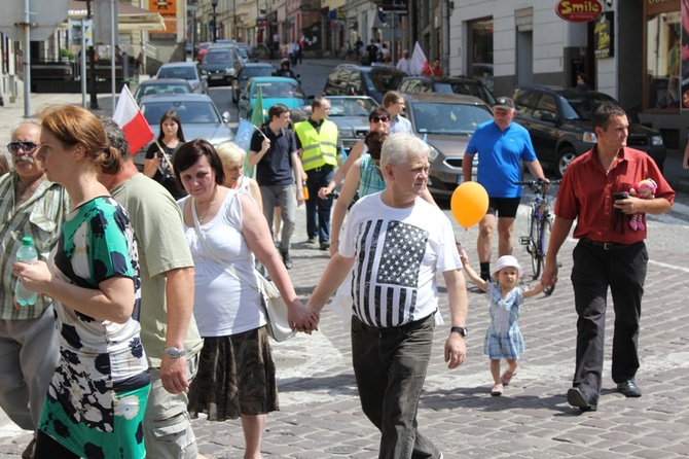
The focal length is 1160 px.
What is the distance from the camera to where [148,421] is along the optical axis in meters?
4.54

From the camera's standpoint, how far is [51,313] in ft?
18.3

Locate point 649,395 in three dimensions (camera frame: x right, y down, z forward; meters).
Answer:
(1.89, 1.03, 7.18)

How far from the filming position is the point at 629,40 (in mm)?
30016

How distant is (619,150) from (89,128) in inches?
162

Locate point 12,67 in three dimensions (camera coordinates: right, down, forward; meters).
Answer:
(-10.93, -5.34, 38.12)

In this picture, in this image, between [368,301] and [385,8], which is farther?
[385,8]

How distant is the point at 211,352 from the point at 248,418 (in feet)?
1.24

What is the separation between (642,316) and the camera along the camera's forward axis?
9727 millimetres

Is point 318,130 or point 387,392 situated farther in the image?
point 318,130

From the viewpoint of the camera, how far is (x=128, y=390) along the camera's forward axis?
3914mm

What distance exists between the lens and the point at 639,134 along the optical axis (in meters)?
21.5

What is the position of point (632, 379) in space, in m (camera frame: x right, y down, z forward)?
(1.80, 0.93, 7.22)

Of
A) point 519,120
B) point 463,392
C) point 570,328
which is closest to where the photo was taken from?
point 463,392

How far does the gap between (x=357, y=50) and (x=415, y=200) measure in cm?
6053

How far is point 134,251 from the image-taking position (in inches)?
154

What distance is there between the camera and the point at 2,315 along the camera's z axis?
17.9 feet

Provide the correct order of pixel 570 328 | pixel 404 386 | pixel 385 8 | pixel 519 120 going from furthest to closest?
1. pixel 385 8
2. pixel 519 120
3. pixel 570 328
4. pixel 404 386

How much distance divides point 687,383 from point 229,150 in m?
3.29

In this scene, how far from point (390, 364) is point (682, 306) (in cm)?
579

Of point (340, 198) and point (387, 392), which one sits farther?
point (340, 198)

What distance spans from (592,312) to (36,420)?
3319 millimetres

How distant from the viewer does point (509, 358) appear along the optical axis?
7281mm
